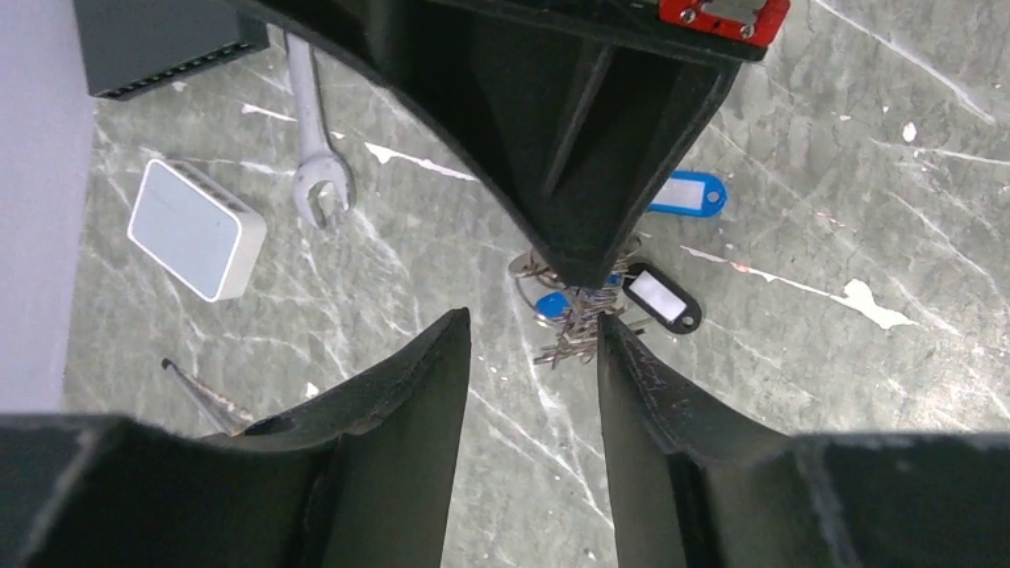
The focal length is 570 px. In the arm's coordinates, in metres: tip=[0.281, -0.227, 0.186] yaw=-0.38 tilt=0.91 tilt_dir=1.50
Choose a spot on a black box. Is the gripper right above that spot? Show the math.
Black box: pixel (161, 32)
Where the gripper would land: (659, 278)
Offset right in the picture ≈ -0.347 m
Offset up in the picture ≈ 0.161 m
Picture right, in the arm's axes = (cos(yaw), sin(yaw)) = (cos(-0.38), sin(-0.38)) = (0.929, -0.371)
Picture up, in the arm's axes = (-sin(yaw), cos(yaw)) = (0.371, 0.929)
Move = offset right × picture right + offset up × picture up = -0.347 × (0.929, -0.371) + 0.161 × (0.371, 0.929) = (-0.263, 0.278) m
Goal = tip + move = (0.281, -0.227) + (-0.263, 0.278) = (0.018, 0.051) m
Length of the move = √((-0.263)² + 0.278²) = 0.383 m
Lined up (within 0.02 m)? 0.383 ≥ 0.02, so no
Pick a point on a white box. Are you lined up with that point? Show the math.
White box: pixel (199, 232)
Where the gripper would land: (659, 278)
Offset right in the picture ≈ -0.324 m
Offset up in the picture ≈ 0.020 m
Picture right, in the arm's axes = (cos(yaw), sin(yaw)) = (cos(-0.38), sin(-0.38)) = (0.929, -0.371)
Picture up, in the arm's axes = (-sin(yaw), cos(yaw)) = (0.371, 0.929)
Move = offset right × picture right + offset up × picture up = -0.324 × (0.929, -0.371) + 0.020 × (0.371, 0.929) = (-0.294, 0.139) m
Goal = tip + move = (0.281, -0.227) + (-0.294, 0.139) = (-0.013, -0.088) m
Length of the move = √((-0.294)² + 0.139²) = 0.325 m
Lined up (within 0.02 m)? 0.325 ≥ 0.02, so no
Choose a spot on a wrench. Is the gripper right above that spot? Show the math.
Wrench: pixel (322, 167)
Where the gripper would land: (659, 278)
Offset right in the picture ≈ -0.223 m
Offset up in the picture ≈ 0.064 m
Picture right, in the arm's axes = (cos(yaw), sin(yaw)) = (cos(-0.38), sin(-0.38)) = (0.929, -0.371)
Picture up, in the arm's axes = (-sin(yaw), cos(yaw)) = (0.371, 0.929)
Move = offset right × picture right + offset up × picture up = -0.223 × (0.929, -0.371) + 0.064 × (0.371, 0.929) = (-0.183, 0.142) m
Goal = tip + move = (0.281, -0.227) + (-0.183, 0.142) = (0.098, -0.085) m
Length of the move = √((-0.183)² + 0.142²) = 0.232 m
Lined up (within 0.02 m)? 0.232 ≥ 0.02, so no
